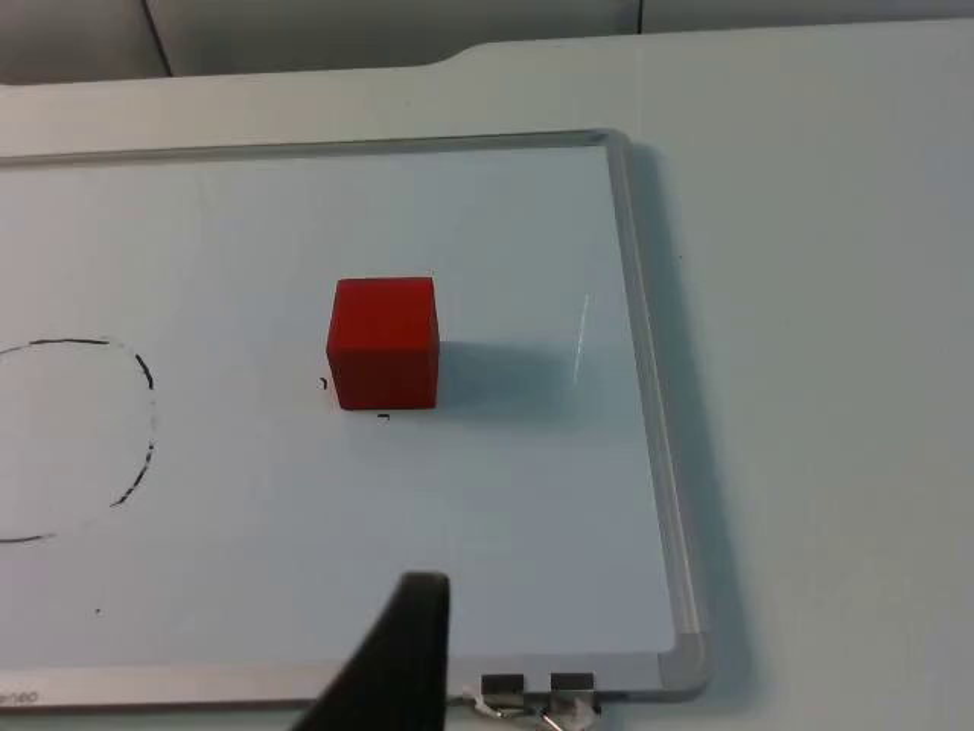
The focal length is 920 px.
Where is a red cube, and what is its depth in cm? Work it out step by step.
Position in the image: (384, 334)
Edges: (381, 279), (381, 408)
Span in the image = 408 − 279 = 129 px
Actual span ≈ 6.7 cm
Depth = focal length × actual span ÷ span in the image = 920 × 6.7 ÷ 129 = 47.8 cm
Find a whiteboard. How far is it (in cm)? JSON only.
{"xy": [271, 517], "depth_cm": 44.8}
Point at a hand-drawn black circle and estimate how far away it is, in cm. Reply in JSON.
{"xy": [96, 358], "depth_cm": 52.2}
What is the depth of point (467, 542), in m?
0.434
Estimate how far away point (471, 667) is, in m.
0.394
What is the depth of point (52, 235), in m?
0.599
